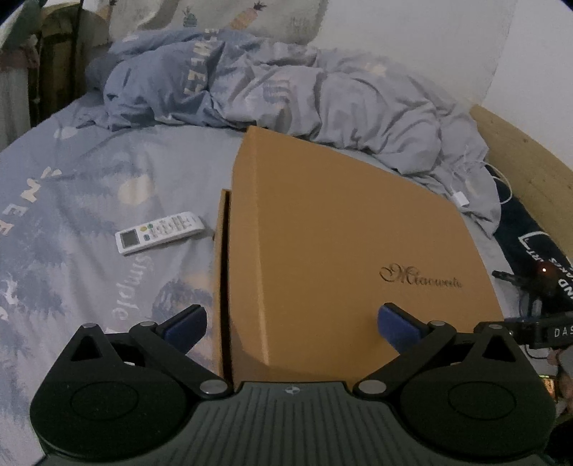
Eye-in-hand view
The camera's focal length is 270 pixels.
[request] Depth estimate for the spot at pixel (260,338), please. Answer in centimeters.
[reply] Around 12.3 cm
[request] Using depth, how far is the spot at pixel (137,84) from the spot at pixel (515,293)? Answer in centimeters.
[reply] Around 115.4 cm
[request] Is the spot at pixel (137,84) at less than 90 cm from the camera? True or false?
[reply] True
[request] Which has more distance from the camera: the spot at pixel (309,353) or the spot at pixel (443,71)?
[reply] The spot at pixel (443,71)
[request] Checking: how far is the spot at pixel (259,260) from my camera right now? Answer in centimeters.
[reply] Around 14.6 cm
